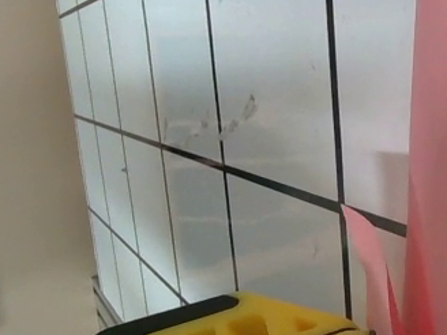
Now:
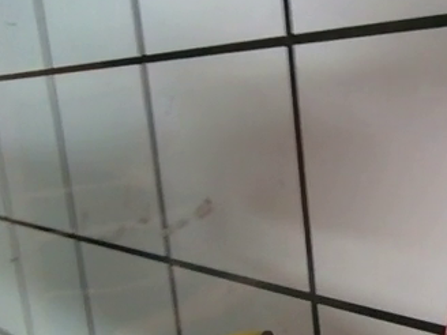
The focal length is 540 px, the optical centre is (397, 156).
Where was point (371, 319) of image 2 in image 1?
[397, 234]
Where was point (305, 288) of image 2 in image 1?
[335, 197]
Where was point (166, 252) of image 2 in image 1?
[222, 158]
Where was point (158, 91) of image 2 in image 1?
out of view
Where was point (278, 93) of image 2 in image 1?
out of view
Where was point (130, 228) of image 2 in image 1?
[195, 133]
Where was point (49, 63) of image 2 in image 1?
out of view
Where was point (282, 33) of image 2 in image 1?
out of view
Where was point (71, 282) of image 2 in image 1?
[159, 191]
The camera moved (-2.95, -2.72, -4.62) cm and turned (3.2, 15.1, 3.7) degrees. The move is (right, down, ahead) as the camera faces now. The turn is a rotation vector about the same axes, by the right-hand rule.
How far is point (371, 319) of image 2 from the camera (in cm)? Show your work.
In image 1: (397, 234)
Lens distortion: small
With the camera's turn undone = (397, 234) rotated by (-3.2, -15.1, -3.7) degrees = (257, 273)
Disparity in x = 257 - 371 = -114 px
Pixels from centre = 257 - 397 = -140 px
Depth = (focal length * move right - pixels from centre * move ahead) / disparity = (540 * (-2.95) - (-140) * (-4.62)) / (-114) = (-1593 - 646.8) / (-114) = -2239.8 / (-114) = 19.6 cm
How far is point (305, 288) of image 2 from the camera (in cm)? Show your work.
In image 1: (335, 197)
Lens distortion: small
With the camera's turn undone = (335, 197) rotated by (-3.2, -15.1, -3.7) degrees = (186, 241)
Disparity in x = 186 - 305 = -119 px
Pixels from centre = 186 - 397 = -211 px
Depth = (focal length * move right - pixels from centre * move ahead) / disparity = (540 * (-2.95) - (-211) * (-4.62)) / (-119) = (-1593 - 974.82) / (-119) = -2567.82 / (-119) = 21.6 cm
